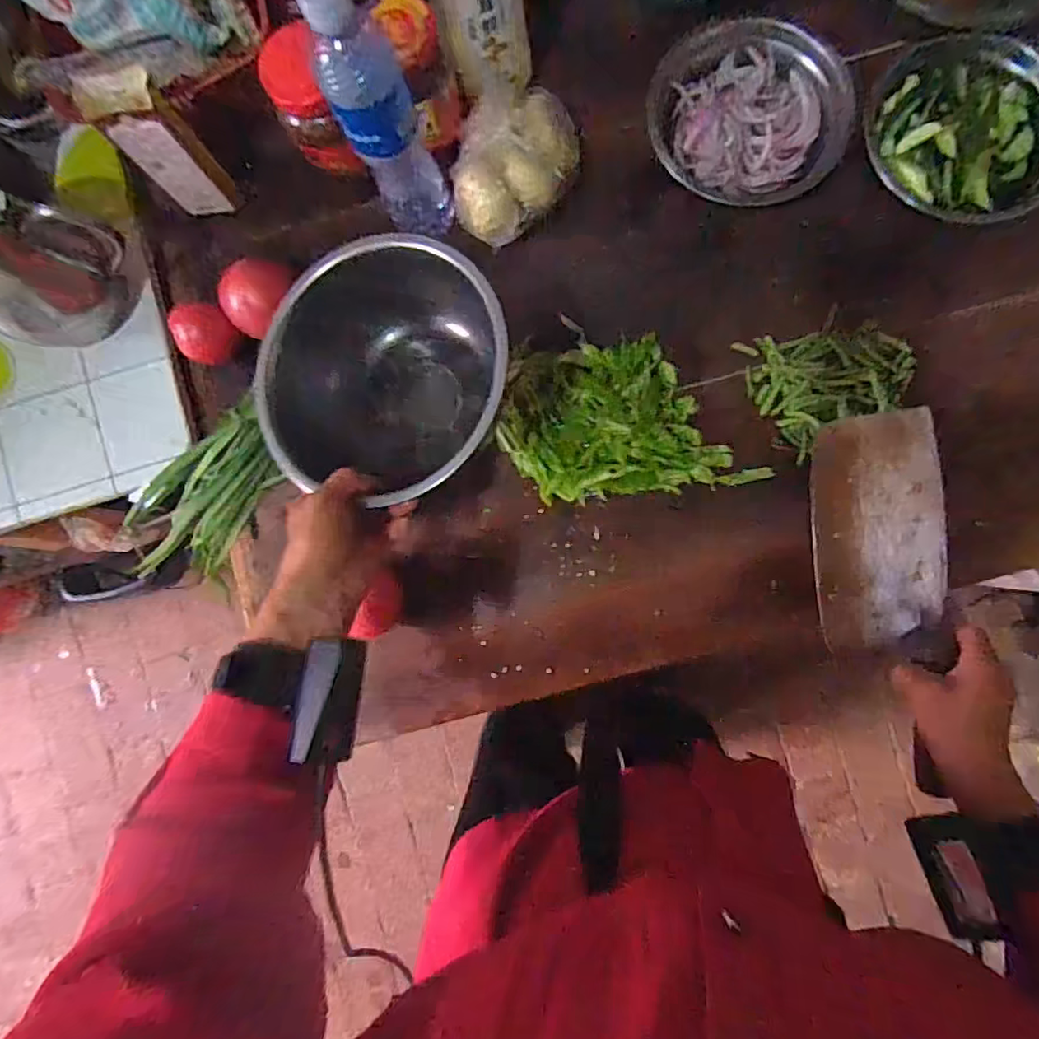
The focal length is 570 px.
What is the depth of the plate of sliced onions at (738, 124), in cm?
55.5
